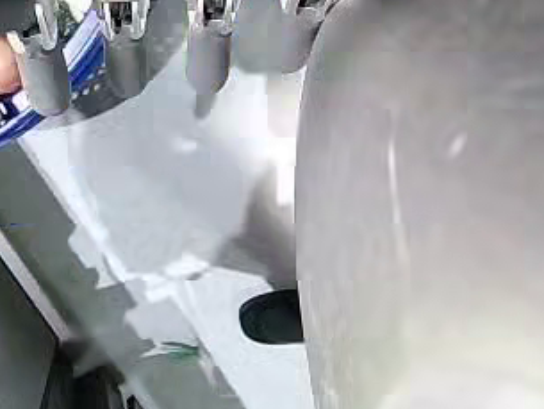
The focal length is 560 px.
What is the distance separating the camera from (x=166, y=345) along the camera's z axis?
2.558 feet

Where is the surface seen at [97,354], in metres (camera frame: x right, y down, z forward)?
(-0.253, 0.219, 0.785)

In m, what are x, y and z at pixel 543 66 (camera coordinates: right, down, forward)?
(0.058, -0.030, 0.142)

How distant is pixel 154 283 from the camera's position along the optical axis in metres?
0.765

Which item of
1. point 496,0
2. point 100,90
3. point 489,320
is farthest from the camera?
point 100,90

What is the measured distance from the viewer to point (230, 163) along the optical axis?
70.8 centimetres

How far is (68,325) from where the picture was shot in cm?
77.9

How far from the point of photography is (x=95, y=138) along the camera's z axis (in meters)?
0.694

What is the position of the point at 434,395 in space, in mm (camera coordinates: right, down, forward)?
(32, 39, 124)

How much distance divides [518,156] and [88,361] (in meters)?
0.766

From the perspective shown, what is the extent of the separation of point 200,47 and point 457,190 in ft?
0.332

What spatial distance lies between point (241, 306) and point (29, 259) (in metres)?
0.311

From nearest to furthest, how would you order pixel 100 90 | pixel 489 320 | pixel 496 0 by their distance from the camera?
pixel 489 320, pixel 496 0, pixel 100 90

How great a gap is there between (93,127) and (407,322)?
623mm

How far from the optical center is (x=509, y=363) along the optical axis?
11.7 cm

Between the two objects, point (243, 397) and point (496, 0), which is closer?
point (496, 0)

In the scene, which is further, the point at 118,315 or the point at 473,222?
the point at 118,315

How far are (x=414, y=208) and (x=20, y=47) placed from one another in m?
0.143

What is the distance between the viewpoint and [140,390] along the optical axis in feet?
2.588

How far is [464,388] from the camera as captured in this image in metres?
0.120

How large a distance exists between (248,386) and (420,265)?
2.256 feet

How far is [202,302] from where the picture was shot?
30.17 inches
